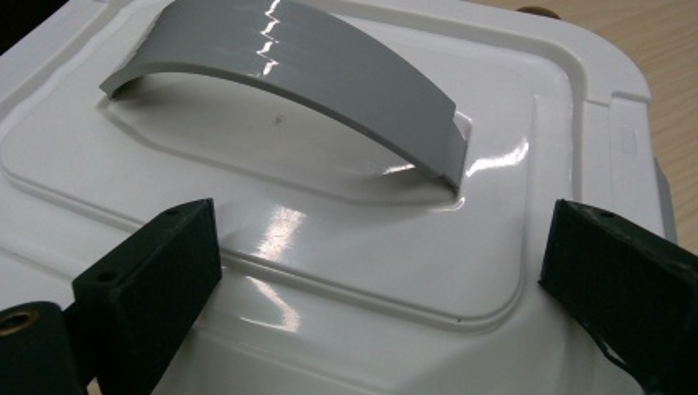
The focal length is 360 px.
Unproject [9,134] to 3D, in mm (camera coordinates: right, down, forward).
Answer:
(-149, -28, 156)

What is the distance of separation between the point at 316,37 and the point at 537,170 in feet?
0.346

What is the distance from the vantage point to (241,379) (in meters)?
0.089

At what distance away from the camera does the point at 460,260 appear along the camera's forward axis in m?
0.108

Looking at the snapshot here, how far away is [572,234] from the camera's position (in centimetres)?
8.9

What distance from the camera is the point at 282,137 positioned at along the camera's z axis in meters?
0.149

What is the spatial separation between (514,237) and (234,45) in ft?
0.334

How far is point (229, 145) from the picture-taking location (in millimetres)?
148

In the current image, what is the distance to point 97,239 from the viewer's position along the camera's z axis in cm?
11.5

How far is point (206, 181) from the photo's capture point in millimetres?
134

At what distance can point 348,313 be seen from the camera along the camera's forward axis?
97 mm

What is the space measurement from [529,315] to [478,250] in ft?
0.076

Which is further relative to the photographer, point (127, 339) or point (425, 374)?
point (425, 374)

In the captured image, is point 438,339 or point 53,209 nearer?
point 438,339

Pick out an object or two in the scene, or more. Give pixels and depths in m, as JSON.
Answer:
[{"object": "grey arched handle", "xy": [288, 69], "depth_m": 0.090}, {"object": "lid", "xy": [346, 247], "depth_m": 0.112}]

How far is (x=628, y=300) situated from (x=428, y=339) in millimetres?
45

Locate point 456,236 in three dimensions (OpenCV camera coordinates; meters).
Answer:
(0.035, 0.012, 0.116)

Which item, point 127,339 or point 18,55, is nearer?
point 127,339
